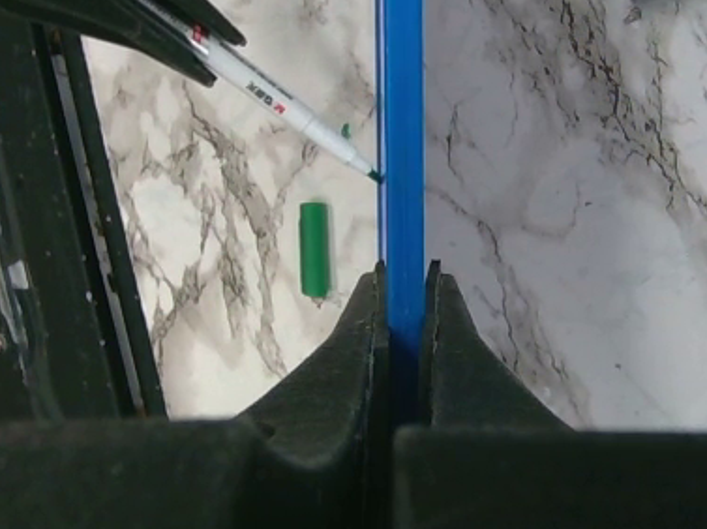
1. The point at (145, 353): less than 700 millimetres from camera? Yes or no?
yes
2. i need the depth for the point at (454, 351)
103 millimetres
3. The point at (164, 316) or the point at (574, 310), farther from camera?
the point at (164, 316)
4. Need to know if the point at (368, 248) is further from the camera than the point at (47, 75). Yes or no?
no
